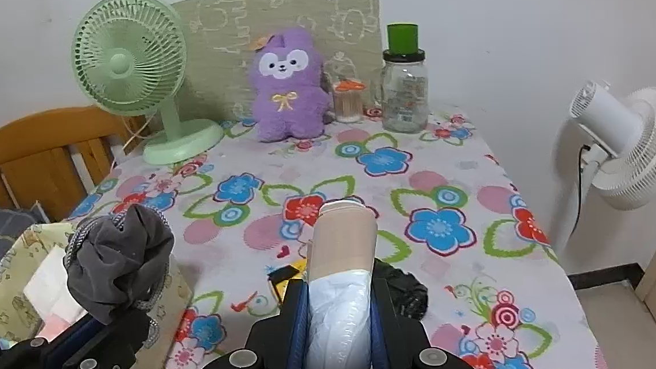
Operator: The camera defines the axes x right, y down, z forward. What's the position of the fan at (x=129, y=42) relative to it in inches?
Robot: -12.6, -9.7, 17.4
Operator: Using a camera-centered coordinate system with x right, y down, z forward, where is the plush toy, in inches?
Robot: -2.9, -6.7, 23.3
